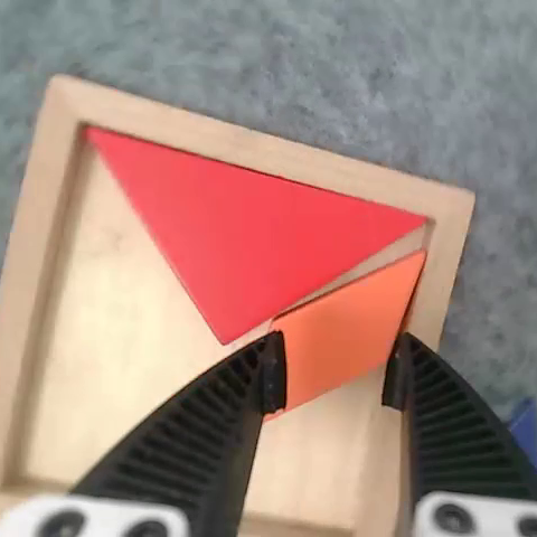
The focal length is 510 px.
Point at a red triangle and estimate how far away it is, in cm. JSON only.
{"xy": [251, 241], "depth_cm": 14.6}
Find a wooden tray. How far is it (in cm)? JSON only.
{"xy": [96, 338], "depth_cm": 14.8}
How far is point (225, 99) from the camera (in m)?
0.15
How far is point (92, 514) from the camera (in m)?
0.07
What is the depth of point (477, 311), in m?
0.16
